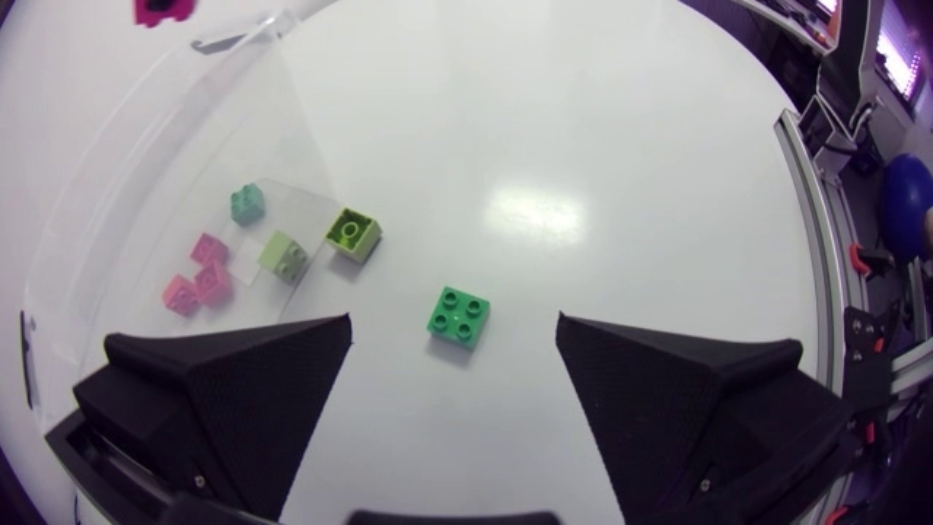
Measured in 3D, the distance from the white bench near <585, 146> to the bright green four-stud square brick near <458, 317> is 20 cm.
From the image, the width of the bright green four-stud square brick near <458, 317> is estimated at 3 cm.
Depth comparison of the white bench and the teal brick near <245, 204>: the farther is the white bench.
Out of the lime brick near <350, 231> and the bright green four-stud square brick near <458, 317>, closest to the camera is the bright green four-stud square brick.
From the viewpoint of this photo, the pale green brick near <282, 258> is 22 cm away.
